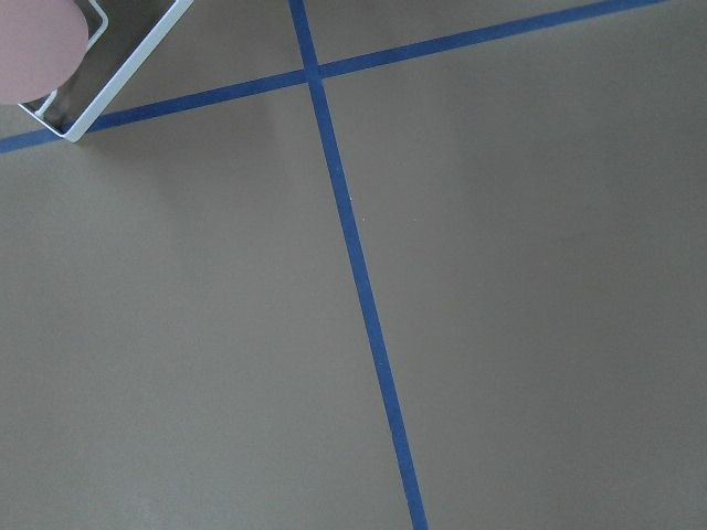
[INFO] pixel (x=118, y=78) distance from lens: 35 centimeters
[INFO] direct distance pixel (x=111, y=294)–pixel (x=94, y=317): 2 centimeters
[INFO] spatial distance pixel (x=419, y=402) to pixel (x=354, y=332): 7 centimeters
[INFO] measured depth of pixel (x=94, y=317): 35 centimeters
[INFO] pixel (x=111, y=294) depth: 35 centimeters
